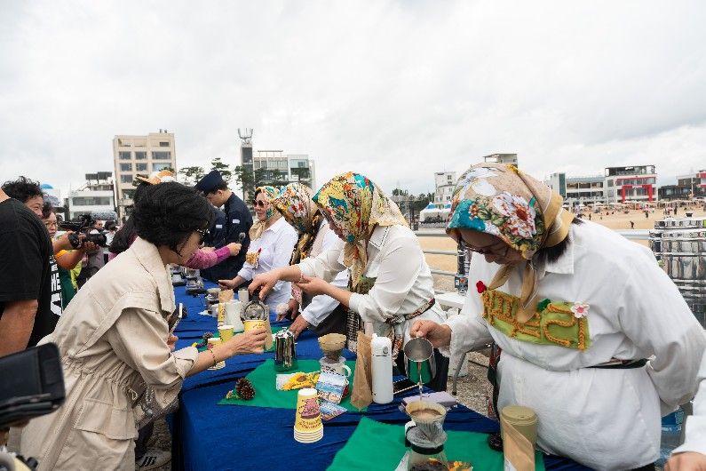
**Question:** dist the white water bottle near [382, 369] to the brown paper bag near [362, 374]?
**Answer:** ~0.07 m

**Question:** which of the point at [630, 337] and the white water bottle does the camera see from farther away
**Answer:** the white water bottle

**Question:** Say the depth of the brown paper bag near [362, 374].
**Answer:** ~1.47 m

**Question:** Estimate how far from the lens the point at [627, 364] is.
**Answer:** ~1.18 m

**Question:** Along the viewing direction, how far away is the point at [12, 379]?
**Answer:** ~0.76 m

